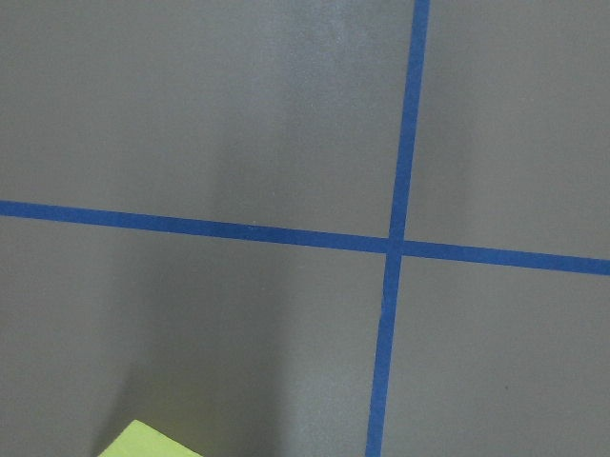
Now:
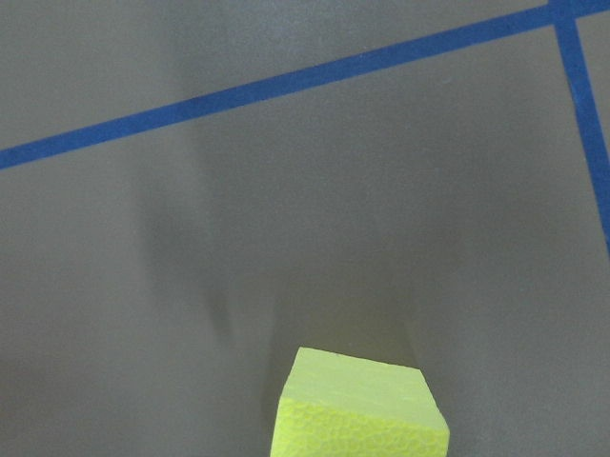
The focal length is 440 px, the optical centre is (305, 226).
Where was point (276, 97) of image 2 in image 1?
[179, 234]
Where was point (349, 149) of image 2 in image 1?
[217, 289]
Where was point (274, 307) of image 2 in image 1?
[125, 383]
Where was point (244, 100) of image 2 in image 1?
[156, 227]
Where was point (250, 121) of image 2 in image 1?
[155, 243]
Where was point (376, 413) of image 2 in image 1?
out of view
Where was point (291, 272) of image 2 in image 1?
[146, 362]
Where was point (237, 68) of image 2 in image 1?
[159, 203]
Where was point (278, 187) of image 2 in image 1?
[158, 297]
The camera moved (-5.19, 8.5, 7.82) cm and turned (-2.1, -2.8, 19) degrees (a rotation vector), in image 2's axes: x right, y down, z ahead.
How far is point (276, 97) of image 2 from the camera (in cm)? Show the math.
Match in image 1: (179, 234)
Lens distortion: small
Corrected for the turn = (179, 234) rotated by (2.1, 2.8, -19) degrees = (208, 255)
Disparity in y = 255 - 97 = 158 px
Pixels from centre = 255 - 226 = 29 px
Depth = (focal length * move down - pixels from centre * move ahead) / disparity = (440 * 8.5 - 29 * 7.82) / 158 = (3740 - 226.78) / 158 = 3513.22 / 158 = 22.2 cm
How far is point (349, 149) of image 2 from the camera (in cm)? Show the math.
Match in image 1: (217, 289)
Lens distortion: small
Corrected for the turn = (217, 289) rotated by (2.1, 2.8, -19) degrees = (261, 294)
Disparity in y = 294 - 149 = 145 px
Pixels from centre = 294 - 226 = 68 px
Depth = (focal length * move down - pixels from centre * move ahead) / disparity = (440 * 8.5 - 68 * 7.82) / 145 = (3740 - 531.76) / 145 = 3208.24 / 145 = 22.1 cm
